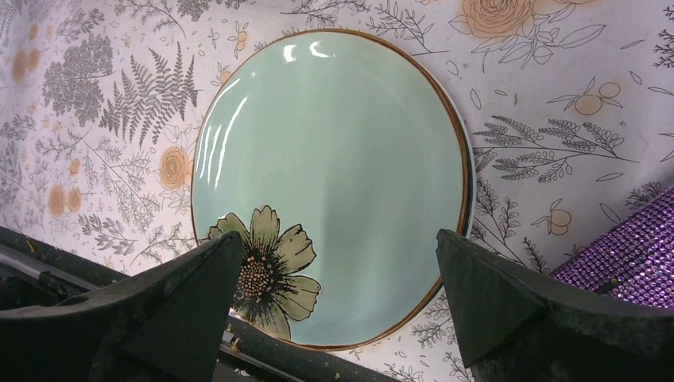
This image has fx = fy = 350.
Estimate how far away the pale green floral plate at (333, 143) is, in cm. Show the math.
True size ≈ 20.1 cm
Opposite edges: (256, 327), (400, 51)
Apparent size = √((400 - 256)² + (327 - 51)²) = 311 px
Distance = focal length · true size / apparent size = 350 · 20.1 / 311 = 22.6 cm
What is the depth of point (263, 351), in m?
0.28
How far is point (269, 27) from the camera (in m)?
0.27
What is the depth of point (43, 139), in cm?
43.8
